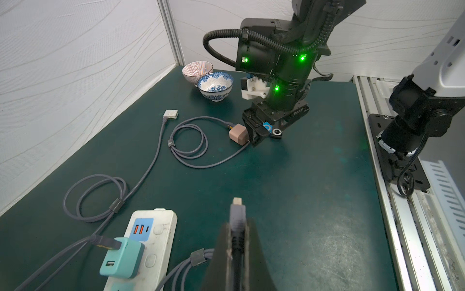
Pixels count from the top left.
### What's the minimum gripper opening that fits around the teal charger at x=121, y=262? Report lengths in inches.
1.9 inches

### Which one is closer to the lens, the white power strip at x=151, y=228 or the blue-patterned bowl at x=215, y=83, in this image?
That's the white power strip.

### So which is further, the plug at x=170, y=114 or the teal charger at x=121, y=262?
The plug is farther.

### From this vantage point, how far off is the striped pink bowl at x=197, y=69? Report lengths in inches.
Its depth is about 24.7 inches.

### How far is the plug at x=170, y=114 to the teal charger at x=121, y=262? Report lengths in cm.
That's roughly 37.3 centimetres.

